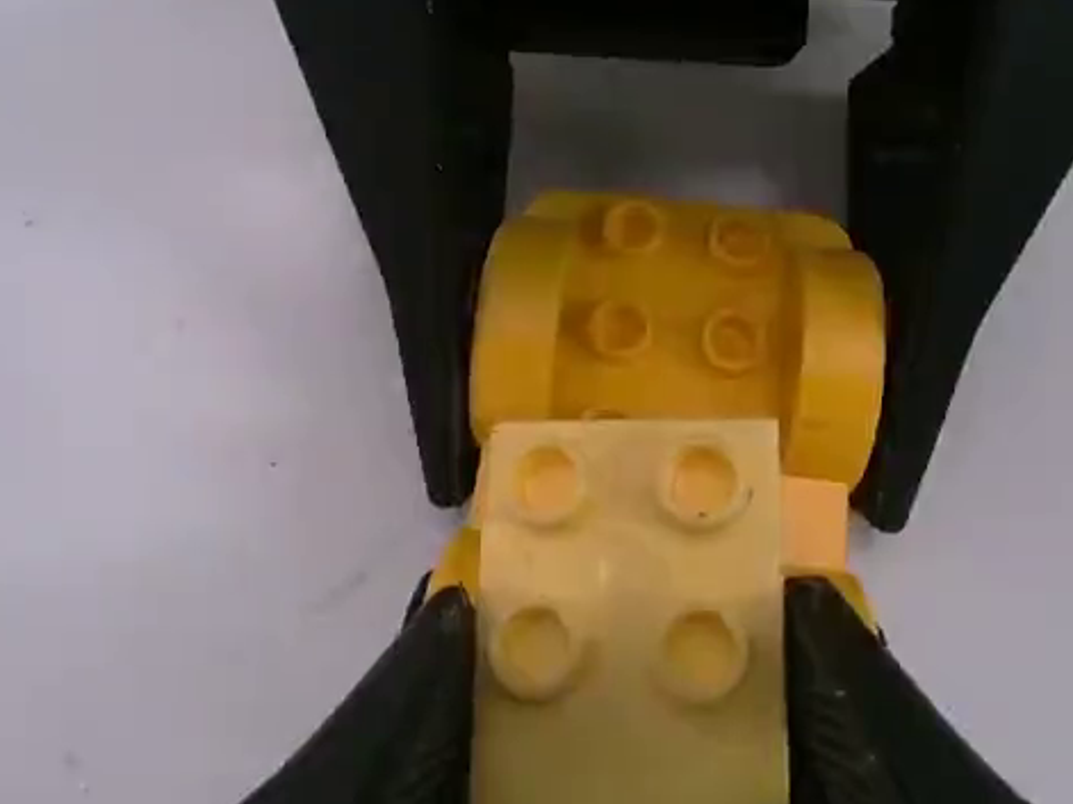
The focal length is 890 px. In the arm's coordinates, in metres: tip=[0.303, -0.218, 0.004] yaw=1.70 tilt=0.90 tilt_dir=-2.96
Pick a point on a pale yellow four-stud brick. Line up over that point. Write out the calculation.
Pale yellow four-stud brick: at (627, 736)
Spot straight below the gripper: (632, 632)
Gap right in the picture ≈ 0.000 m
Gap up in the picture ≈ -0.010 m
Picture right, in the arm's axes = (cos(yaw), sin(yaw)) = (cos(1.70), sin(1.70)) = (-0.129, 0.992)
Picture up, in the arm's axes = (-sin(yaw), cos(yaw)) = (-0.992, -0.129)
Move = gap right · picture right + gap up · picture up = 0.000 · (-0.129, 0.992) + (-0.010) · (-0.992, -0.129) = (0.010, 0.001) m
Target = tip + move = (0.303, -0.218) + (0.010, 0.001) = (0.313, -0.217) m
Length of the move = √(0.010² + 0.001²) = 0.010 m
Lined up to begin with (within 0.02 m)? 0.010 < 0.02, so yes
